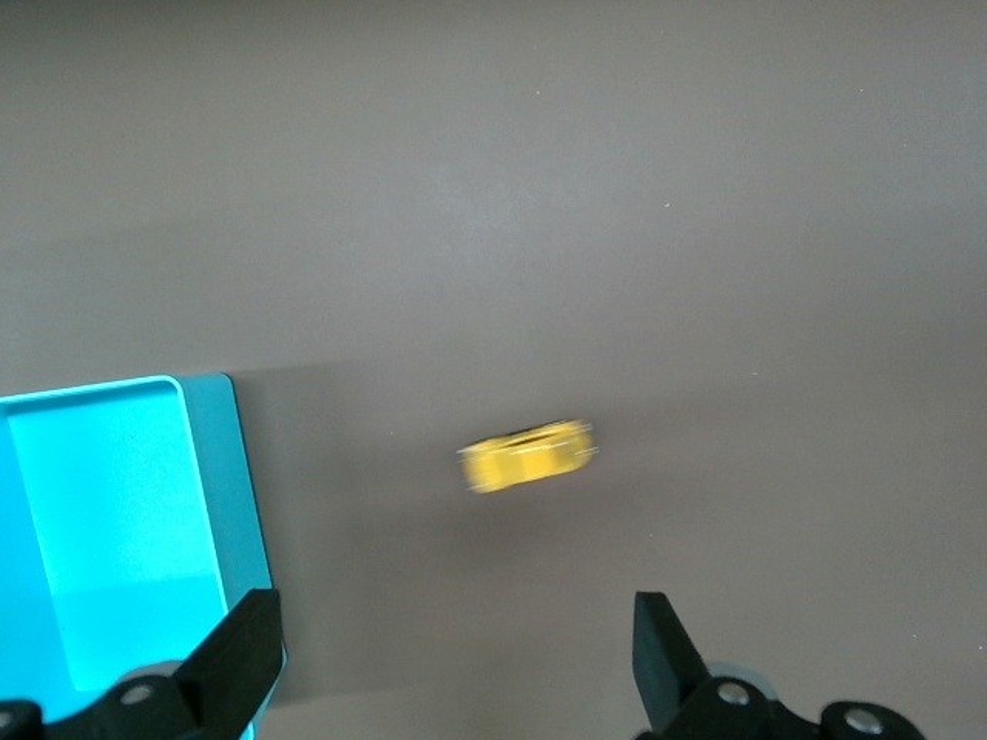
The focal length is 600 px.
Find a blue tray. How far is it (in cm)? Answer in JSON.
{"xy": [131, 540], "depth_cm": 58.7}
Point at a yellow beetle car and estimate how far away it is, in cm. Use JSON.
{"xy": [557, 447], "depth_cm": 54.1}
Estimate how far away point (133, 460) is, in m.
0.57
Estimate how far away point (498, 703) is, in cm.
60.5
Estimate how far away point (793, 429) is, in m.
0.56
